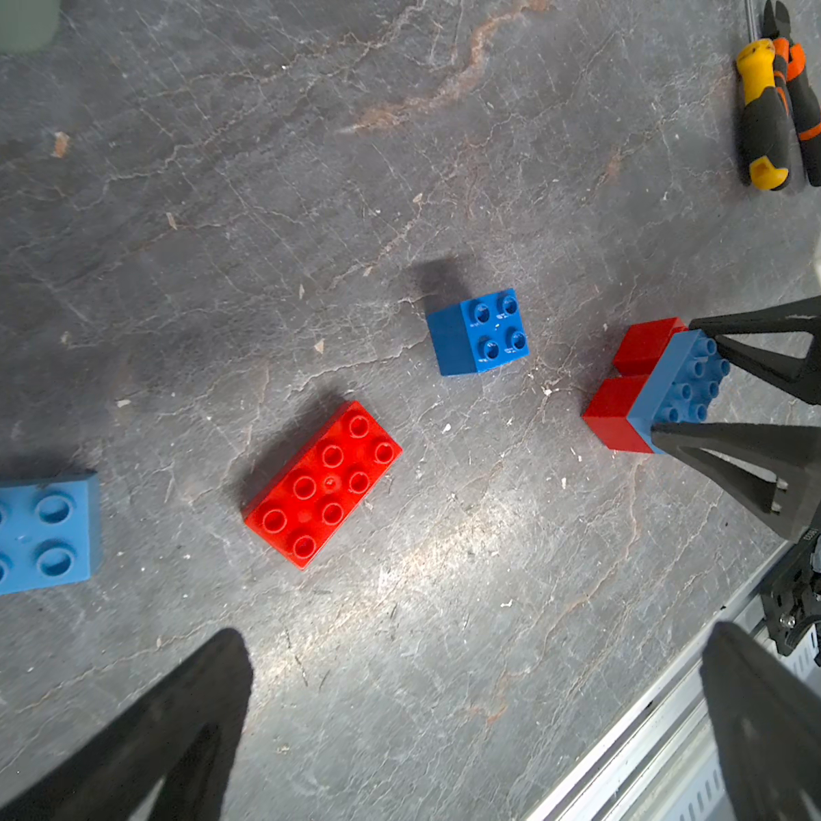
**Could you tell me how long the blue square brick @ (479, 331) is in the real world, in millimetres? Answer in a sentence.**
The physical length of the blue square brick @ (479, 331) comes to roughly 47 millimetres.

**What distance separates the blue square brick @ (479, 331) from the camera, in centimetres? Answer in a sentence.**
The z-distance from the camera to the blue square brick @ (479, 331) is 21.5 centimetres.

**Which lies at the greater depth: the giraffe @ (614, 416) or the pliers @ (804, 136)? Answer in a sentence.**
Depth comparison of the giraffe @ (614, 416) and the pliers @ (804, 136): the farther is the pliers.

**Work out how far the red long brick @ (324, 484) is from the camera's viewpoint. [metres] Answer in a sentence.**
Relative to the camera, the red long brick @ (324, 484) sits at a depth of 0.197 metres.

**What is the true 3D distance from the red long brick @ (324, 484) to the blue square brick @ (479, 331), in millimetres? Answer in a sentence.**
The straight-line distance between the red long brick @ (324, 484) and the blue square brick @ (479, 331) is 95 millimetres.

